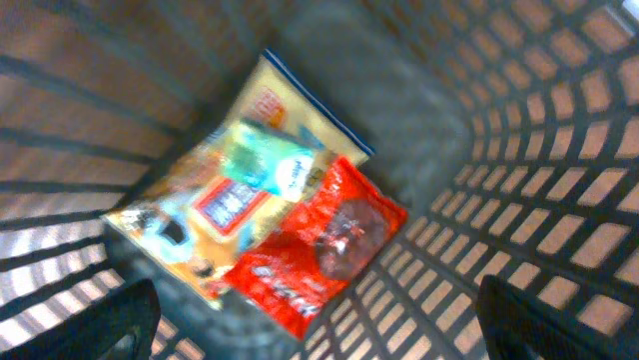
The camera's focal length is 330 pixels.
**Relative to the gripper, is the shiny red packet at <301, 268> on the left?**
yes

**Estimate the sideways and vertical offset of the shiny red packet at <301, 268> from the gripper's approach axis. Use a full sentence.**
The in-plane displacement from the gripper axis to the shiny red packet at <301, 268> amounts to 17 mm to the left and 125 mm down.

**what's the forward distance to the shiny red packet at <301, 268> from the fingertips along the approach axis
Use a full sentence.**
Along where the gripper points, the separation between its tips and the shiny red packet at <301, 268> is 154 mm.

